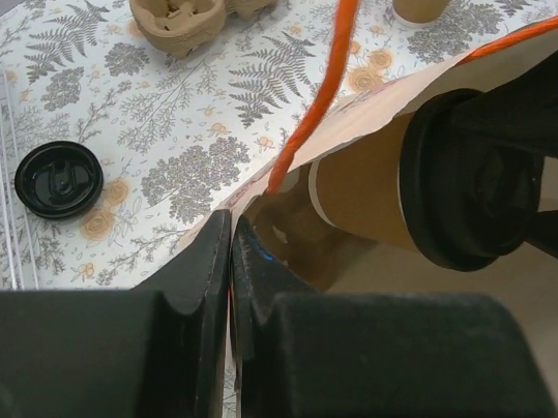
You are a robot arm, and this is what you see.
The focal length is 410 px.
Q: Shifting the brown cup carrier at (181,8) which way, right or left in the camera view, would widen the horizontal gap between it and the black lid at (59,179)?
A: Right
Q: Was the camera aimed too far right to have the brown cup carrier centred?
A: Yes
Q: Treating the image as a 2D array with row 0 at the bottom, is the brown cup carrier in a lower-numbered row than the black lid?
A: No
Q: Looking at this photo's reflection in a mirror, which side of the picture is the black lid on, left or right?
A: Right
Q: Using screen coordinates where y increases downward, is the dy needed to move a cursor from the brown cup carrier to the black lid positive or negative?
A: Positive
